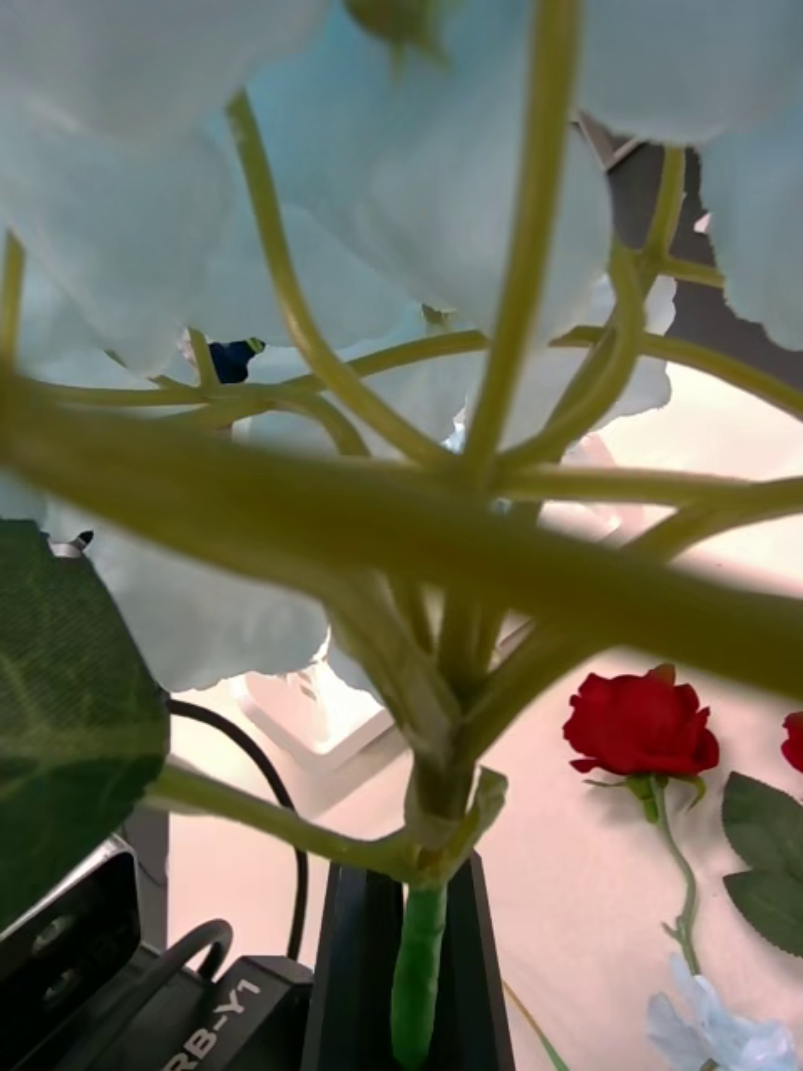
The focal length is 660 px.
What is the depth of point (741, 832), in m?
0.361
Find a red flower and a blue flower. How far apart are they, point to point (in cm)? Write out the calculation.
Red flower: pixel (651, 723), depth ~ 39.5 cm
Blue flower: pixel (715, 1035), depth ~ 32.2 cm
Offset in the image plane ~ 13.4 cm
Depth offset = 39.5 - 32.2 = 7.3 cm
Distance = sqrt(offset in the image plane**2 + depth offset**2) = sqrt(13.4**2 + 7.3**2) = 15.3 cm
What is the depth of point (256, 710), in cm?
55.2
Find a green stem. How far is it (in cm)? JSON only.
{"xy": [685, 924], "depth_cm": 36.1}
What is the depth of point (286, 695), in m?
0.603
